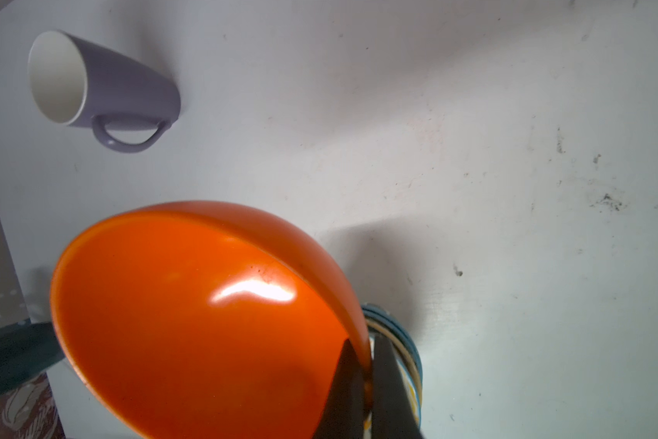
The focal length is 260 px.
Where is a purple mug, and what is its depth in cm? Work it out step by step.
Position in the image: (103, 92)
Edge pixels: (83, 127), (118, 53)
Size in the image = sqrt((118 - 83)^2 + (127 - 53)^2) = 82 px
Actual size: about 7.9 cm
Depth = focal length * actual size / size in the image = 260 * 7.9 / 82 = 25.0 cm
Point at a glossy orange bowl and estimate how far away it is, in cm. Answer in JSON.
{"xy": [195, 320], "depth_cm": 11.9}
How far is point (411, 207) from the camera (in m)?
0.28
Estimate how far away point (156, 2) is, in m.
0.33
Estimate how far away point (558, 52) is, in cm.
22.9
